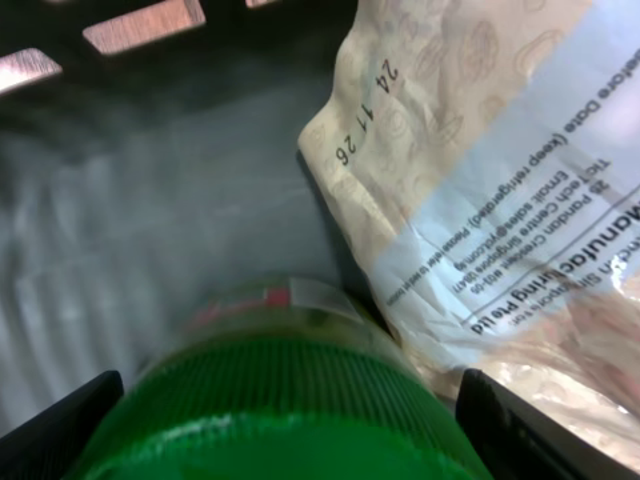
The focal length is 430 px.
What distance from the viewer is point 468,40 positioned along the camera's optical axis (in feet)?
0.206

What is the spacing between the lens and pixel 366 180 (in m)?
0.085

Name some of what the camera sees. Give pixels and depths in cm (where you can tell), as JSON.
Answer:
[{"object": "green lid", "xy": [266, 399]}, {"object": "crinkly printed bag", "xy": [535, 159], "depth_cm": 6.3}]

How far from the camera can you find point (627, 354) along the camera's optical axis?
7.7cm

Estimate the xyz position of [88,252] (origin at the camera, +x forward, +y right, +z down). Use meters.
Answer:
(0.125, -0.069, 0.004)

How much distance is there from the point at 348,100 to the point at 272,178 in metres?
0.046

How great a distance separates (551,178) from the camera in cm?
6.4

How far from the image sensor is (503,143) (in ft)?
0.212

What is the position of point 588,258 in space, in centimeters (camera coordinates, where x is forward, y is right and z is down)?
(6.7, 4.0, 0.3)

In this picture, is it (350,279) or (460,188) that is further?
(350,279)

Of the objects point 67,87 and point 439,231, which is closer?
point 439,231

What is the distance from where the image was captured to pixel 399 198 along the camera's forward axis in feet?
0.260

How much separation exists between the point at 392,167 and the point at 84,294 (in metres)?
0.101

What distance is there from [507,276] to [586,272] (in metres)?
0.011

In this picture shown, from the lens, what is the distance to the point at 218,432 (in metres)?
0.049

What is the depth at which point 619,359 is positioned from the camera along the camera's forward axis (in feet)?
0.257

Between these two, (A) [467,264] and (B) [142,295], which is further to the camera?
(B) [142,295]

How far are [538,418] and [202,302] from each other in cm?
9.3
